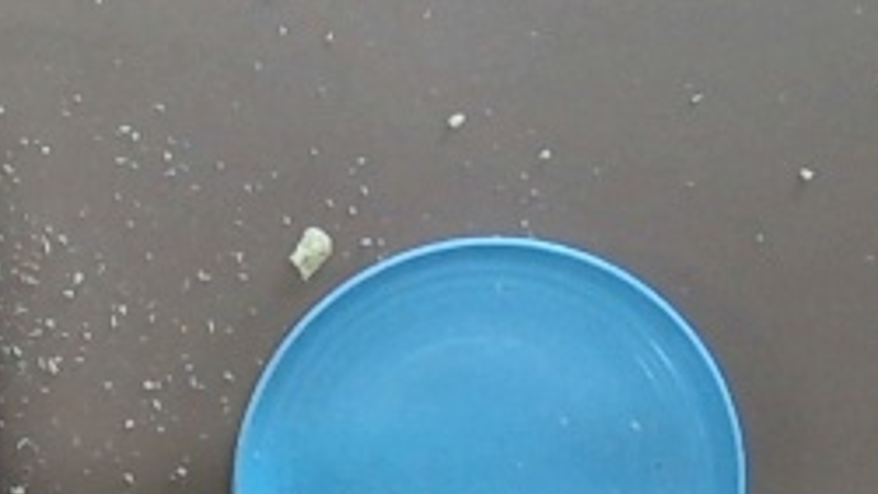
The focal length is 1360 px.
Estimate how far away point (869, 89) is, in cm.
51.1
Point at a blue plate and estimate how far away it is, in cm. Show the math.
Position in the image: (487, 450)
Opposite edges: (236, 486), (743, 486)
Size in the image = 743 - 236 = 507 px
True size ≈ 19.7 cm
Depth = focal length · true size / size in the image = 1360 · 19.7 / 507 = 52.8 cm
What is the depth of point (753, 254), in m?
0.525
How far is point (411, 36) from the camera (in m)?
0.514
